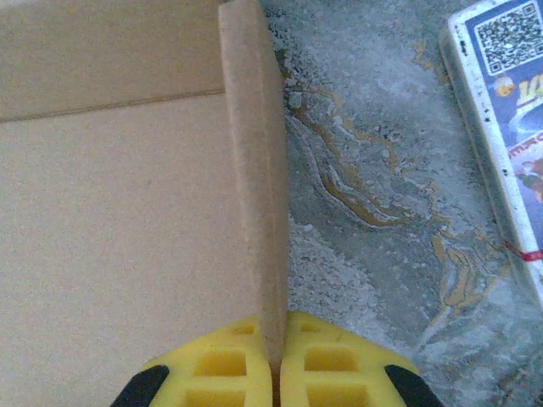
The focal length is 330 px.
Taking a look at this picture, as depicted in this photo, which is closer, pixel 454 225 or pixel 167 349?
pixel 454 225

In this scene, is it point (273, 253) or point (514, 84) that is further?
point (514, 84)

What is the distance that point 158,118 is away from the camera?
0.124 metres

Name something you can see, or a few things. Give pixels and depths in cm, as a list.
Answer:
- printed packet (505,110): 8.8 cm
- upright end wall (254,170): 6.1 cm

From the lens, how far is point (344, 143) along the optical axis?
120 mm

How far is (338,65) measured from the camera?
115 millimetres

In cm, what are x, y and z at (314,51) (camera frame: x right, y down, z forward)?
(1.5, -5.4, 11.6)

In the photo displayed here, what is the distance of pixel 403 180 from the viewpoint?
116 millimetres

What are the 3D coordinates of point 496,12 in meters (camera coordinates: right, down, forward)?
(0.057, -0.049, 0.084)

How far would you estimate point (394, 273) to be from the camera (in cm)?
12.4

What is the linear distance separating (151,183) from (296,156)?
0.057m

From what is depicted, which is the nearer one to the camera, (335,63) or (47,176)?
(335,63)

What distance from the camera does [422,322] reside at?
0.124m

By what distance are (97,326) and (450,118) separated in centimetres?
16.1

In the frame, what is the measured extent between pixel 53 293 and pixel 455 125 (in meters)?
0.178

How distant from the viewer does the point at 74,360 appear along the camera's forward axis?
152mm

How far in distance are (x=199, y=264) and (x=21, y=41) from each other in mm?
88

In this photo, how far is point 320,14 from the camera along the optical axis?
11.3 centimetres
